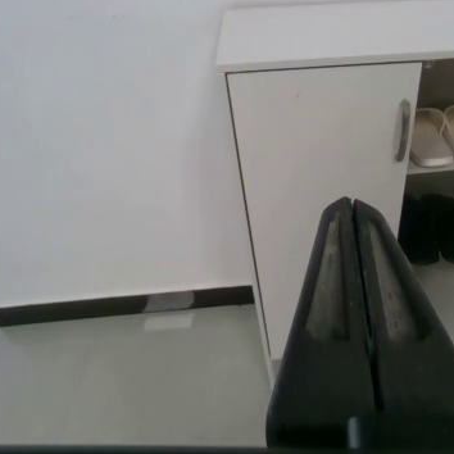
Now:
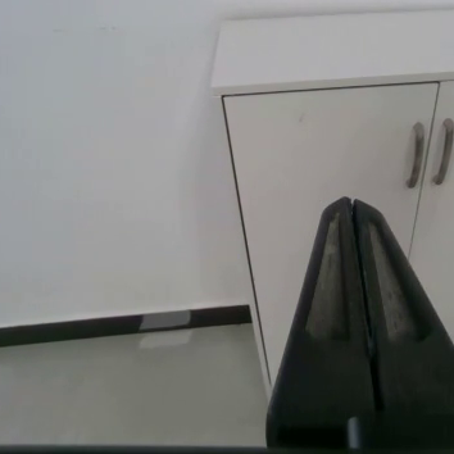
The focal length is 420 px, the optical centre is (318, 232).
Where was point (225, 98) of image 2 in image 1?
[228, 75]
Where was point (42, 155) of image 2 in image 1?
[56, 138]
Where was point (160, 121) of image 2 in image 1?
[167, 105]
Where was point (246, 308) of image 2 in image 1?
[249, 289]
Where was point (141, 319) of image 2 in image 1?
[147, 300]
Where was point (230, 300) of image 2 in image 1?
[233, 281]
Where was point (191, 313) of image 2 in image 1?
[195, 294]
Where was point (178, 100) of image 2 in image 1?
[184, 85]
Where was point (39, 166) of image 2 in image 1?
[52, 148]
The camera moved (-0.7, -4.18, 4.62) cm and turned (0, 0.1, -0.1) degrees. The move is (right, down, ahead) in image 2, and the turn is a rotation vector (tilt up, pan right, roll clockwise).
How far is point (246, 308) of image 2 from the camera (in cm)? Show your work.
In image 1: (249, 289)
Lens distortion: small
With the camera's turn undone = (249, 289) rotated by (0, -0.1, 0.1) degrees = (248, 289)
Shift in y = 289 - 308 = -19 px
Pixels from centre = 289 - 232 = 57 px
Depth = (focal length * move down - pixels from centre * move ahead) / shift = (420 * (-4.18) - 57 * 4.62) / (-19) = (-1755.6 - 263.34) / (-19) = -2018.94 / (-19) = 106.3 cm
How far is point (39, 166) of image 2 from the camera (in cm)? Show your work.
In image 1: (52, 148)
Lens distortion: too large to triangulate
Depth ~ 72.8 cm
